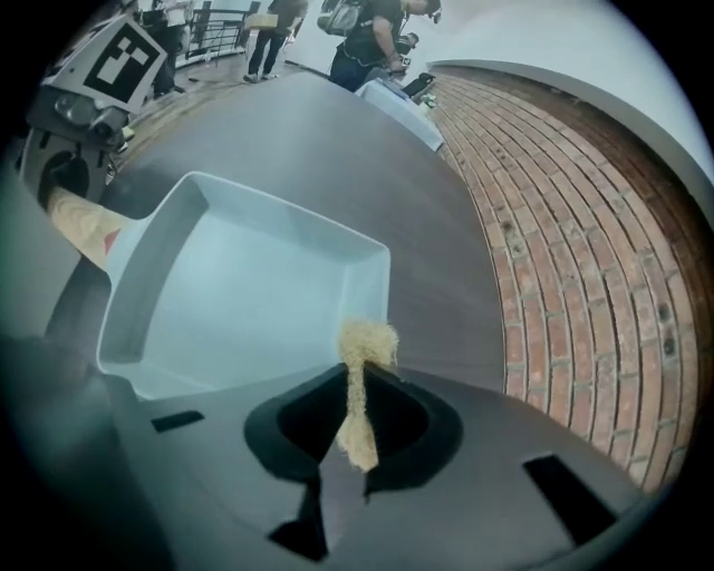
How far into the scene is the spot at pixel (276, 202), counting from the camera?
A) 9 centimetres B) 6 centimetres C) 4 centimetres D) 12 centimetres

D) 12 centimetres

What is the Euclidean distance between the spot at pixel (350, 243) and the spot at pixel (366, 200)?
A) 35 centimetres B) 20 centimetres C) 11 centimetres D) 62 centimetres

C) 11 centimetres

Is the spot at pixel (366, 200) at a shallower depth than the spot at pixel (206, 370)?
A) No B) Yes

A) No

